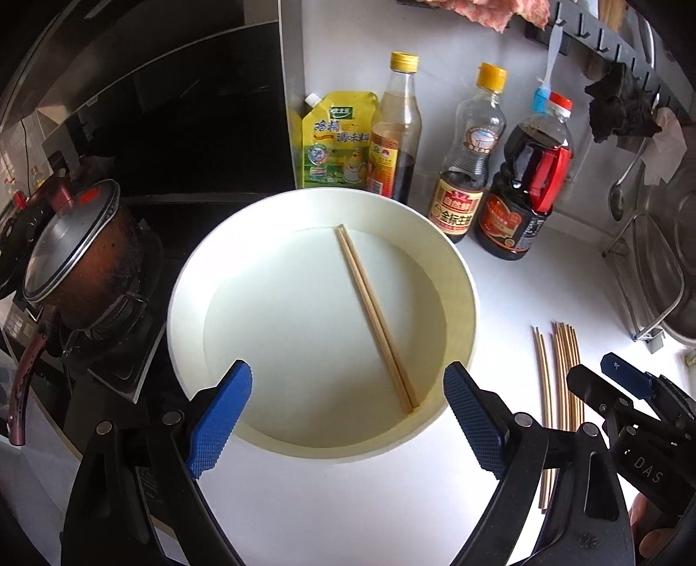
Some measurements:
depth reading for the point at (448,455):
21.4 cm
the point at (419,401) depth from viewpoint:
22.3 cm
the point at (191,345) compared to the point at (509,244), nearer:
the point at (191,345)
